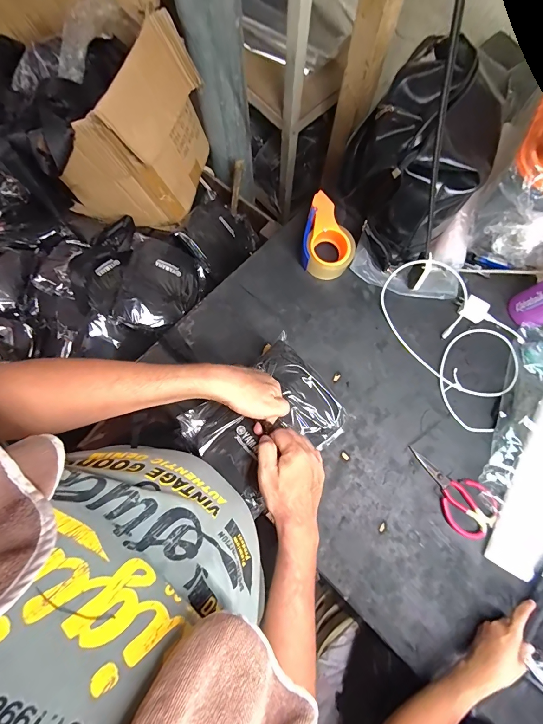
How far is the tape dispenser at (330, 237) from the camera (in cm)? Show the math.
Edges: (333, 202), (313, 277)
Real size: about 15.8 cm
Apparent size = sqrt((333 - 313)^2 + (277 - 202)^2) = 78 px
Focal length: about 330 px
Depth = focal length * real size / apparent size = 330 * 15.8 / 78 = 66.8 cm
